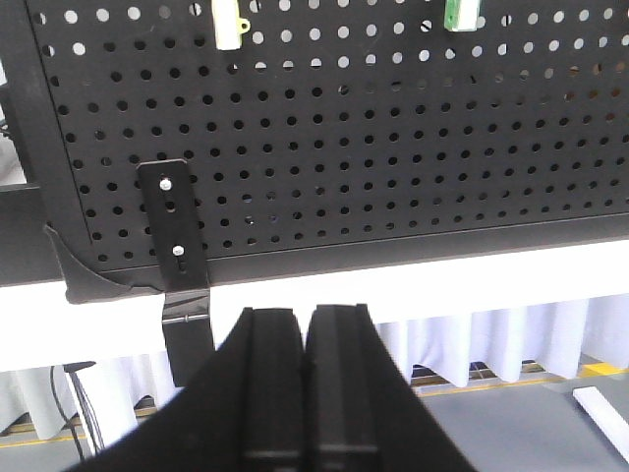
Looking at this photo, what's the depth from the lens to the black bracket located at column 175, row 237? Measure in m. 0.311 m.
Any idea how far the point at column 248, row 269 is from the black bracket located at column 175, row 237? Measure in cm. 5.4 cm.
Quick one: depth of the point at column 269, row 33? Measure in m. 0.269 m.
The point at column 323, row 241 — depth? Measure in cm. 33.0 cm.
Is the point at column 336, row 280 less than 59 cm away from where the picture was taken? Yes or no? Yes.
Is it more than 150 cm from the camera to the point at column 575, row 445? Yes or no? No.
